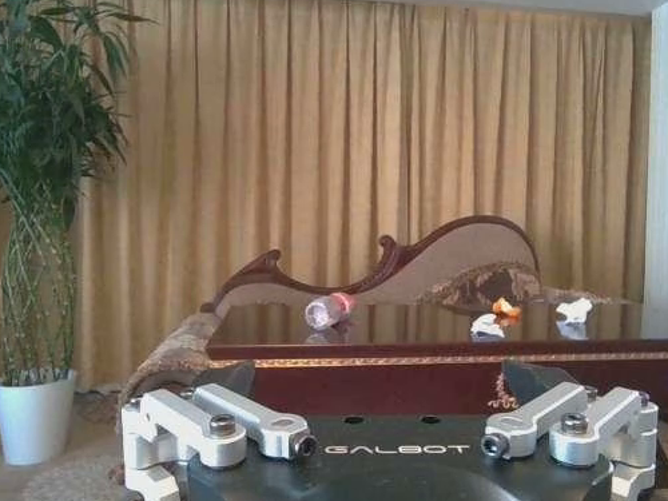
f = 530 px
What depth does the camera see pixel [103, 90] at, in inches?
115.4 inches

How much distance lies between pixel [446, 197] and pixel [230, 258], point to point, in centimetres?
137.1 centimetres

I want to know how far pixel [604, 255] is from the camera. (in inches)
133.4 inches

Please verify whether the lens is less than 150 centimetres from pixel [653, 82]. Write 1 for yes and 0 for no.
0

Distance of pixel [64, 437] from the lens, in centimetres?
242.0 centimetres

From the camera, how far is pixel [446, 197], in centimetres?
326.4 centimetres

